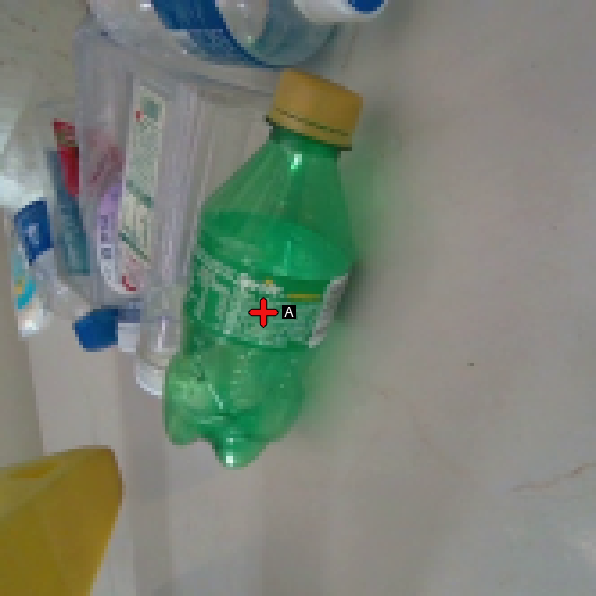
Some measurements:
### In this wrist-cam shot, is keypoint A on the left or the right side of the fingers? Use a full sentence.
To center on keypoint A, the arm must translate left.

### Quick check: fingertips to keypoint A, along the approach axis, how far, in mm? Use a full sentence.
The gripper's remaining advance to be level with keypoint A is 81mm.

